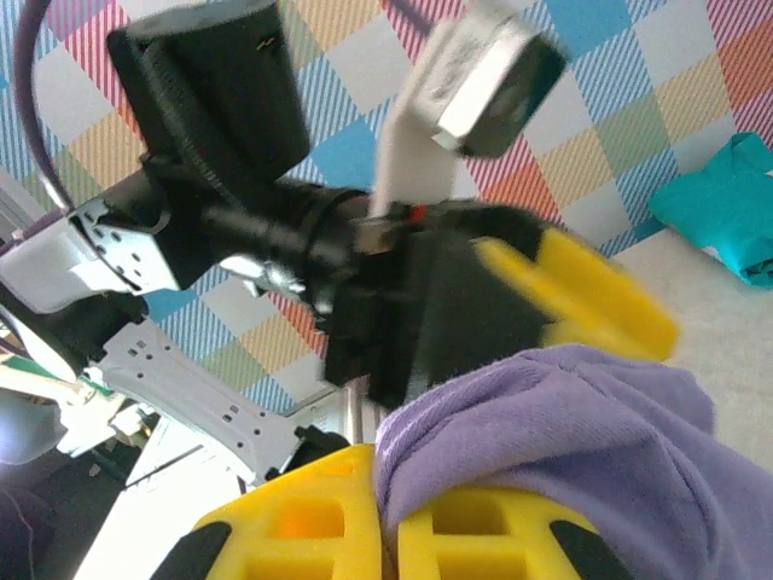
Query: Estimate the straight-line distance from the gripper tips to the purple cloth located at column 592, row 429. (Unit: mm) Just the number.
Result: 40
